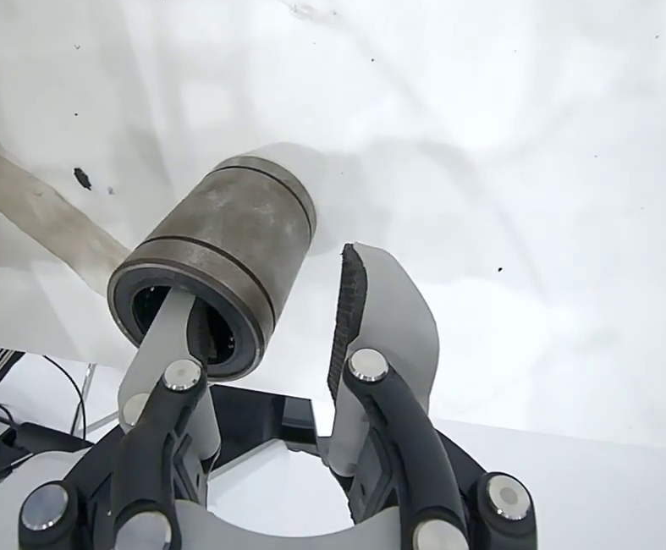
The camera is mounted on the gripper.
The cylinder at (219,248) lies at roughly 0.114 metres from the camera.
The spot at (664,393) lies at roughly 0.190 metres from the camera.
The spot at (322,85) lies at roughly 0.134 metres from the camera.
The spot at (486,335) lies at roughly 0.190 metres from the camera.
